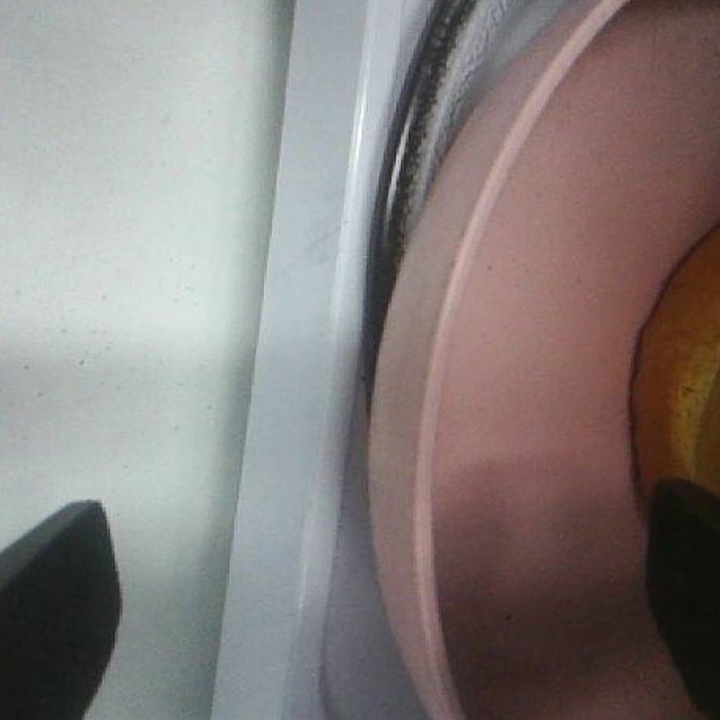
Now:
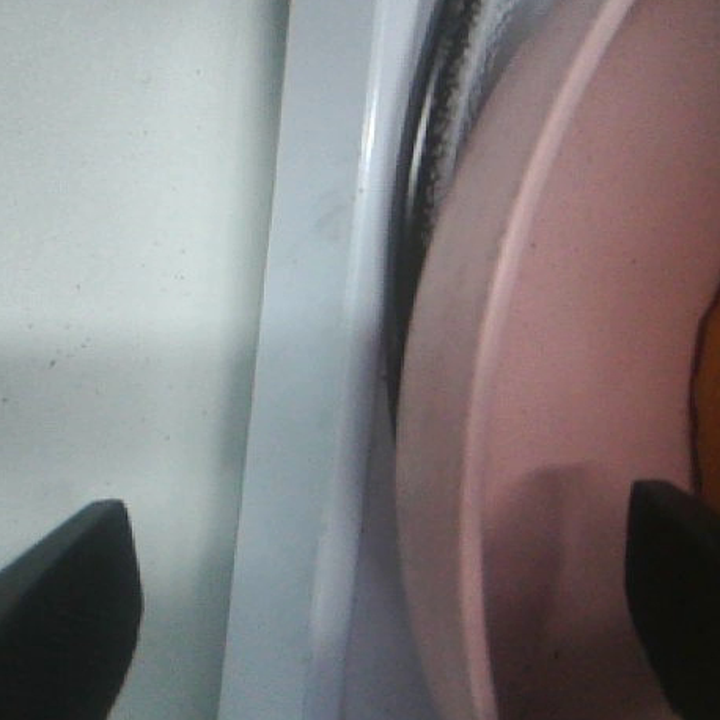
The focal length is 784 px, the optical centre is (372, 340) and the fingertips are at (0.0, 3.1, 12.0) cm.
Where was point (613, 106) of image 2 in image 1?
[559, 148]
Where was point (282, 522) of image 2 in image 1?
[272, 499]
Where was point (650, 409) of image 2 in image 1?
[592, 409]
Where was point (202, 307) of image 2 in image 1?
[209, 315]
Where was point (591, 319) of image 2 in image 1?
[539, 331]
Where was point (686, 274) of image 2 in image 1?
[624, 292]
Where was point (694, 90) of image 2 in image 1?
[634, 132]
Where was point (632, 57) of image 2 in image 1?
[575, 106]
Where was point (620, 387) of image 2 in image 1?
[565, 390]
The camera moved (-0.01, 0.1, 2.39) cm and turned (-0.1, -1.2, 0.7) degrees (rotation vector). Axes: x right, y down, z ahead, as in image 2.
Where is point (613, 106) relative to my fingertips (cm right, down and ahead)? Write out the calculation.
Match in image 1: (559, 148)
Lens distortion: small
With the camera's turn undone = (559, 148) rotated by (0.1, 1.2, -0.7) degrees = (574, 143)
Parallax in x = 574 − 613 = -39 px
Pixels from centre = 574 − 372 = 202 px
Depth = (focal length × move right − pixels from centre × move ahead) ÷ parallax = (784 × (-0.01) − 202 × 2.39) ÷ (-39) = (-7.84 − 482.78) ÷ (-39) = -490.62 ÷ (-39) = 12.6 cm
Right of the camera = (x − centre x) × depth ÷ focal length = (613 − 372) × 12.6 ÷ 784 = 3.9 cm
Down from the camera = (y − centre y) × depth ÷ focal length = (106 − 340) × 12.6 ÷ 784 = -3.8 cm
From the fingertips = (right, down, depth) − fingertips = (3.9, -3.8, 12.6) − (0.0, 3.1, 12.0) = (3.9, -6.9, 0.6) cm
Is that point where the fingertips would close? no
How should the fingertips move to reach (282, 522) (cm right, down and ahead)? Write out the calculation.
Match in image 1: (272, 499)
Lens distortion: small
With the camera's turn undone = (272, 499) rotated by (0.1, 1.2, -0.7) degrees = (291, 498)
Parallax in y = 498 − 522 = -24 px
Pixels from centre = 498 − 340 = 158 px
Depth = (focal length × move down − pixels from centre × move ahead) ÷ parallax = (784 × 0.1 − 158 × 2.39) ÷ (-24) = (78.4 − 377.62) ÷ (-24) = -299.22 ÷ (-24) = 12.5 cm
Right of the camera = (x − centre x) × depth ÷ focal length = (282 − 372) × 12.5 ÷ 784 = -1.4 cm
Down from the camera = (y − centre y) × depth ÷ focal length = (522 − 340) × 12.5 ÷ 784 = 2.9 cm
From the fingertips = (right, down, depth) − fingertips = (-1.4, 2.9, 12.5) − (0.0, 3.1, 12.0) = (-1.4, -0.2, 0.5) cm
Is that point where the fingertips would close? maybe
